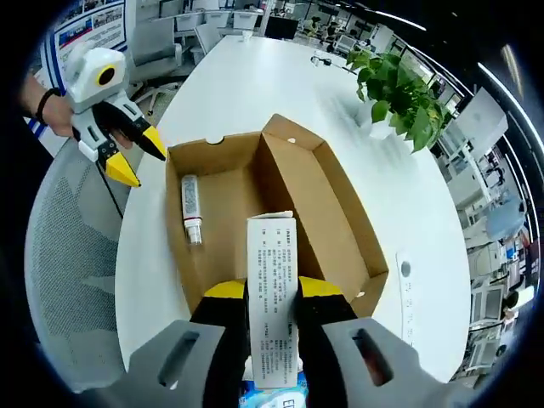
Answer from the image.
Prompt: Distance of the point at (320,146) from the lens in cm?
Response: 36.5 centimetres

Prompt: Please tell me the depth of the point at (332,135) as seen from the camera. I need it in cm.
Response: 46.1 centimetres

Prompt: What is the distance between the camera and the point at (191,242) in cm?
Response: 24.3 centimetres

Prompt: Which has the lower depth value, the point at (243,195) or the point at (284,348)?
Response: the point at (284,348)

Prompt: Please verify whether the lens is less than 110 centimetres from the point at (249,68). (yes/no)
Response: yes

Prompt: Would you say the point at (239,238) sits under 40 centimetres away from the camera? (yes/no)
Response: yes

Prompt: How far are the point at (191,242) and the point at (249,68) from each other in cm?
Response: 69.9 centimetres

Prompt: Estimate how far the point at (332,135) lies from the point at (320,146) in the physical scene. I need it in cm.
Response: 13.6 centimetres

